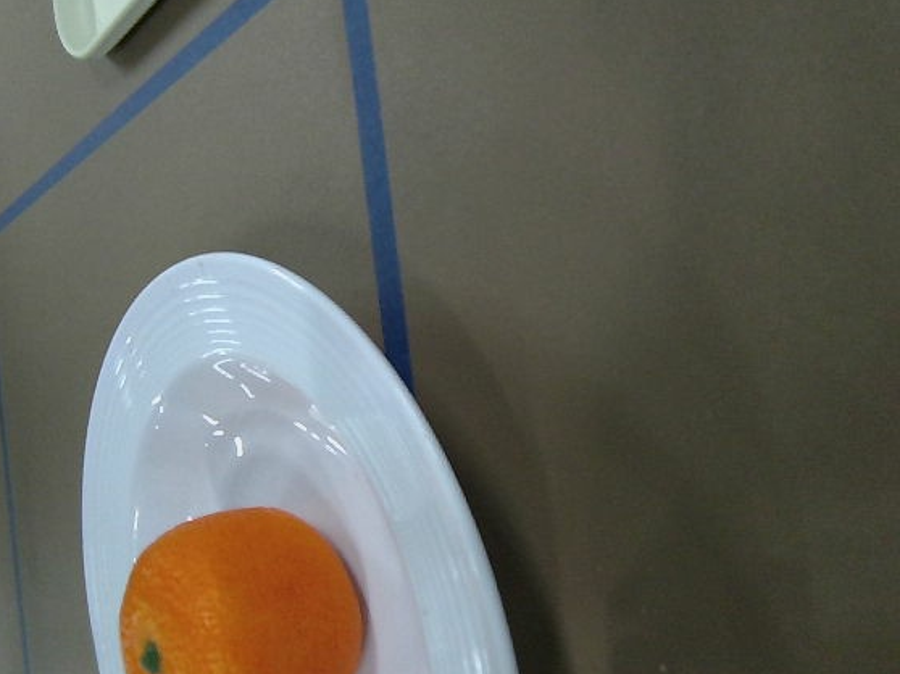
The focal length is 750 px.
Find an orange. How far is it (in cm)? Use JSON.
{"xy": [242, 629], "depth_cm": 18.3}
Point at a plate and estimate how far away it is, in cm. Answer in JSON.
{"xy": [242, 395], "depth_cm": 23.3}
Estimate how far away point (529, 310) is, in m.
0.177
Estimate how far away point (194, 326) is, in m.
0.231
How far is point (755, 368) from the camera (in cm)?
13.9
